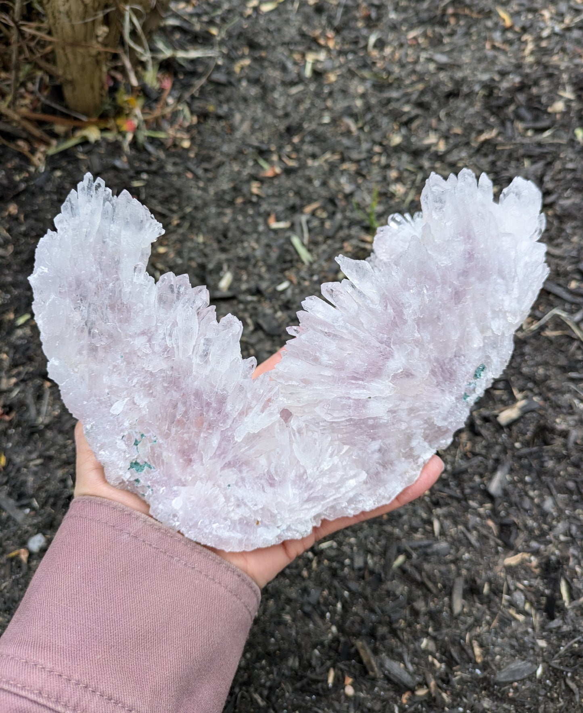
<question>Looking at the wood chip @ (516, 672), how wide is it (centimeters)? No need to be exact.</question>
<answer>2 centimeters</answer>
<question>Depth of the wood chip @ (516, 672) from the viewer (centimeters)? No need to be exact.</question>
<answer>99 centimeters</answer>
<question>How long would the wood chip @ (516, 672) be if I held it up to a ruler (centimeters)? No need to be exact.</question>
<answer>5 centimeters</answer>
